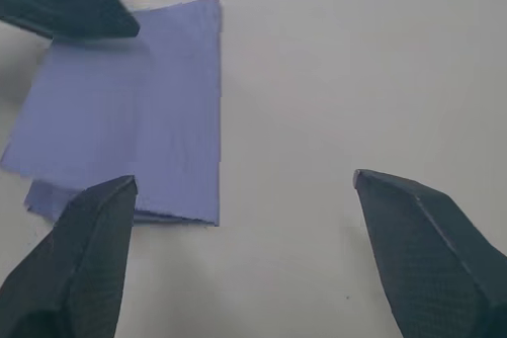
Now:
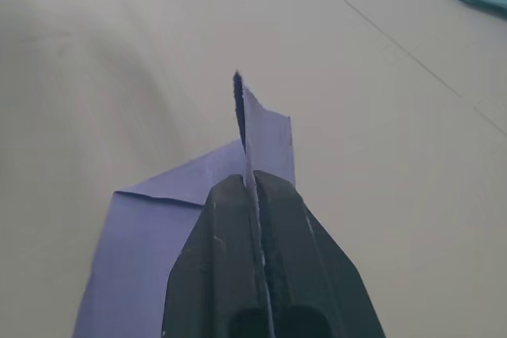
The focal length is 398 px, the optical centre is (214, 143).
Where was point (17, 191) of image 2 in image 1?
out of view
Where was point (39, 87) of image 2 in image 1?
out of view
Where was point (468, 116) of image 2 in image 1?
out of view
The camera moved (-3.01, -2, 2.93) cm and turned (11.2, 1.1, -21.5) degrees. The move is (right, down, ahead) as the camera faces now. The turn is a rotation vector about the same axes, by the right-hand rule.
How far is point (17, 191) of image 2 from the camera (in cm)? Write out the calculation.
Match in image 1: out of view, so can't triangulate
Depth by eye: about 14.6 cm
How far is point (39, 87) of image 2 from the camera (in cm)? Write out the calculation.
Match in image 1: out of view, so can't triangulate
Depth by eye: about 19.1 cm
